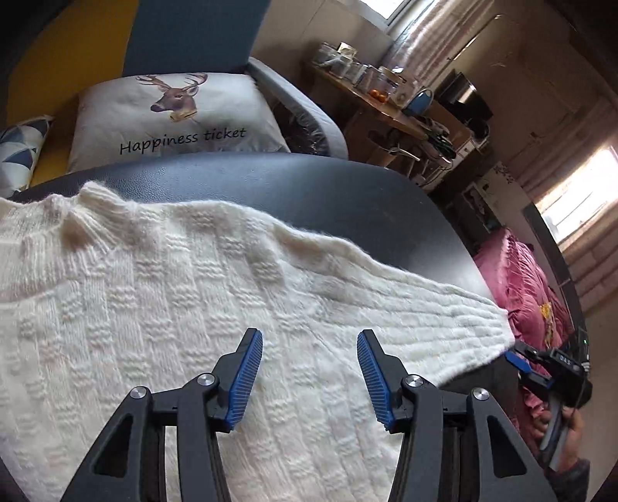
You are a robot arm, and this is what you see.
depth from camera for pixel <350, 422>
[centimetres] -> ~12.6 cm
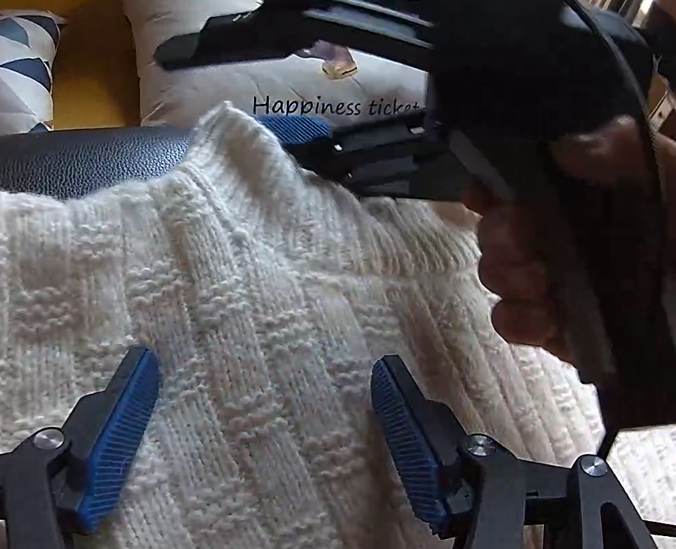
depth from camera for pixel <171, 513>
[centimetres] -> ~8.7 cm
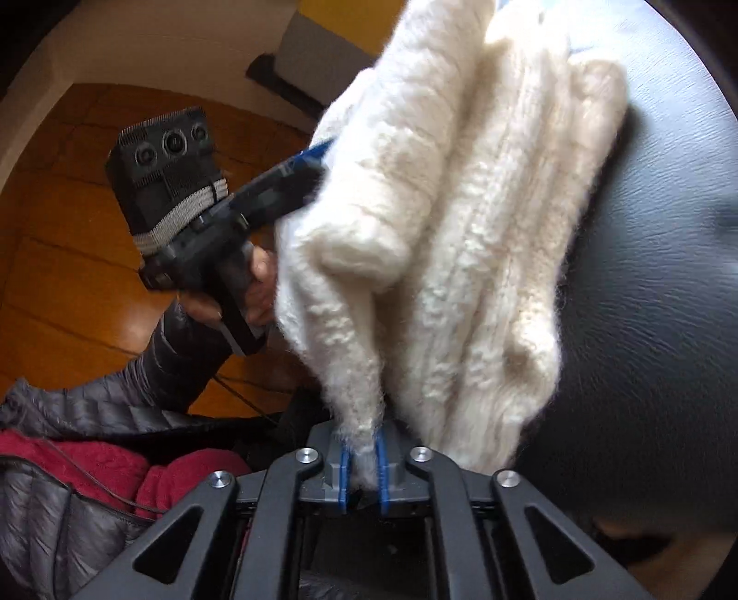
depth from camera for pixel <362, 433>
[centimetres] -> ~8.4 cm
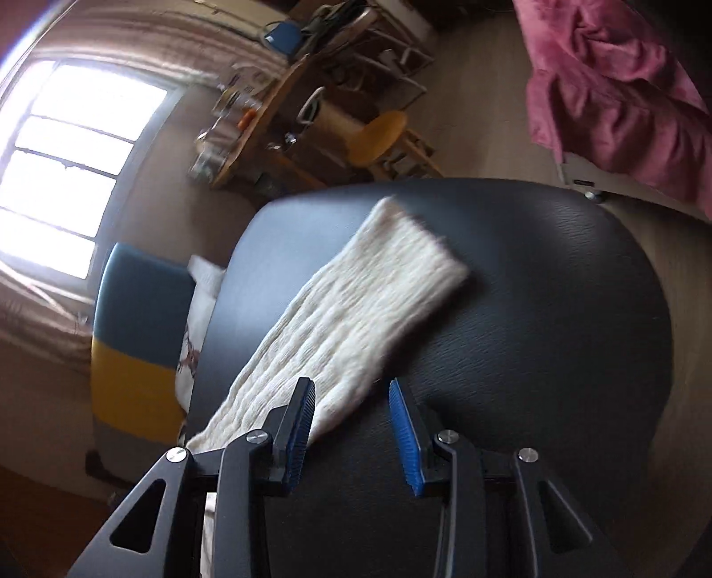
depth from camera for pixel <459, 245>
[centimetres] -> ~14.1 cm
